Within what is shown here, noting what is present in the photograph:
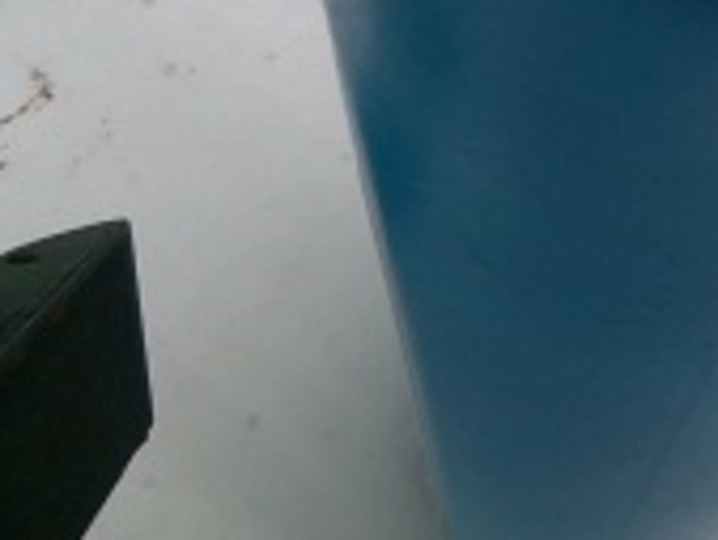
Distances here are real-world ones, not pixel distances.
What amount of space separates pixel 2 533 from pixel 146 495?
10.2cm

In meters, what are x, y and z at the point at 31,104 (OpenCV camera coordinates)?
(-0.071, -0.037, 0.212)

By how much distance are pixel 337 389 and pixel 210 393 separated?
0.079ft

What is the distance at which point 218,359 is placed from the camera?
0.183 m

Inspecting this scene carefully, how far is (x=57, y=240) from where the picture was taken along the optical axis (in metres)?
0.093

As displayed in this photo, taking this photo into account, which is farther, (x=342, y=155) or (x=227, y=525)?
(x=342, y=155)

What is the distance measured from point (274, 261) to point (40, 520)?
0.112 meters

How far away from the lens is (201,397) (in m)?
0.180

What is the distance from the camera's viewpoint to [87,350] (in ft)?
0.283

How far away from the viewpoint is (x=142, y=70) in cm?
21.3

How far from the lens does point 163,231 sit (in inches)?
7.70

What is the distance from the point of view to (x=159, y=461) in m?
0.176

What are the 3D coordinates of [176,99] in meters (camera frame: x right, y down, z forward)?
(-0.039, -0.038, 0.209)

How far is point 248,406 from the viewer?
0.178 metres

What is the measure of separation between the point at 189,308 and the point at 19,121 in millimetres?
62

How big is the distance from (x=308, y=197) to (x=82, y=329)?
11.2 cm

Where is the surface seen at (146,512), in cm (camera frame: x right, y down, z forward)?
(-3.7, 4.2, 17.3)

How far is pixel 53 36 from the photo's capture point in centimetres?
22.0

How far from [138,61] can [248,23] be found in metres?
0.026

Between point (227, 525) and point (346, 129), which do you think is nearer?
point (227, 525)
